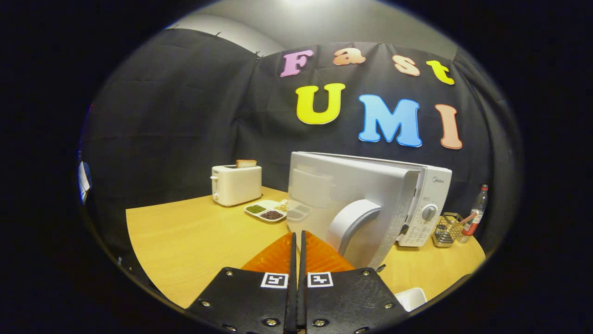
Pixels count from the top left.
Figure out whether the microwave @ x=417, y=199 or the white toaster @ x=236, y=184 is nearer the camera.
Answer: microwave
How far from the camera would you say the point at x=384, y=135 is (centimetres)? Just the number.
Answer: 66.0
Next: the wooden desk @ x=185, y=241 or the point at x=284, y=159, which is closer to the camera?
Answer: wooden desk @ x=185, y=241
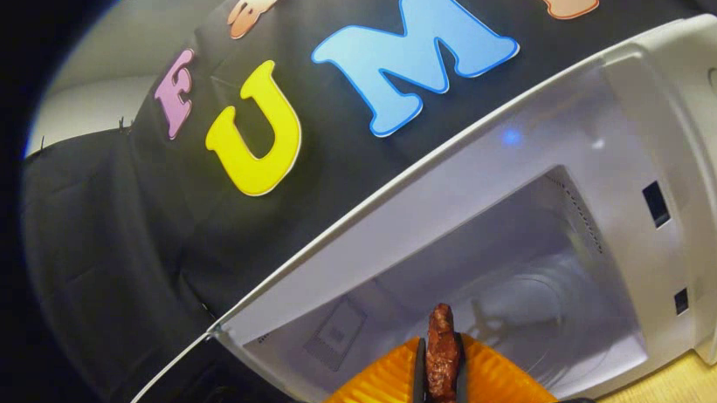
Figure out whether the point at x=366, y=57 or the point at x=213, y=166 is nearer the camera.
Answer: point at x=366, y=57
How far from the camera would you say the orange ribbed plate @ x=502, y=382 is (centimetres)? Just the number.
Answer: 7.4
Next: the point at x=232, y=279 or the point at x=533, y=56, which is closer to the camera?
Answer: point at x=533, y=56
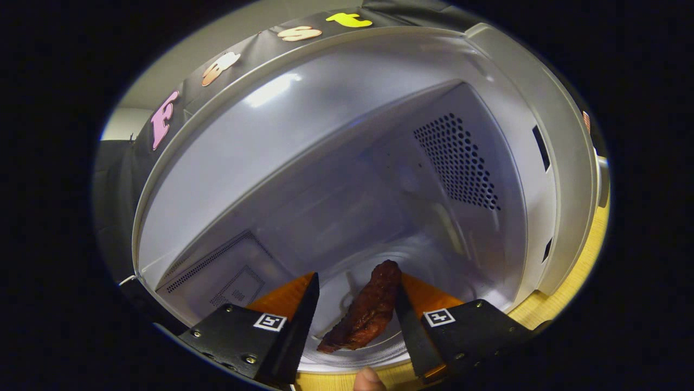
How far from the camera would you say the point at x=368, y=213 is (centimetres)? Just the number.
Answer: 30.2
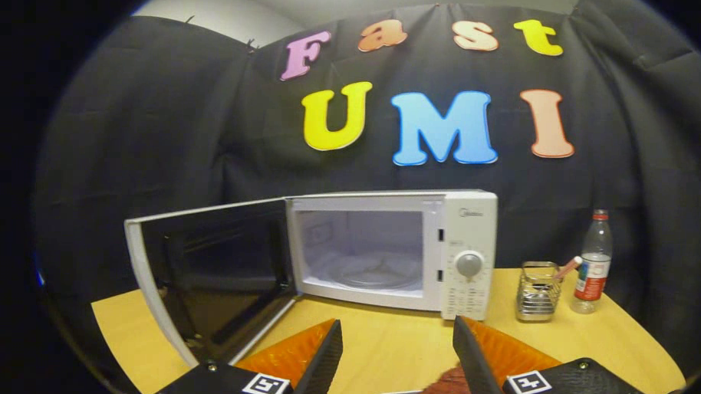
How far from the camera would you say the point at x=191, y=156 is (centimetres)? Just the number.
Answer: 98.2
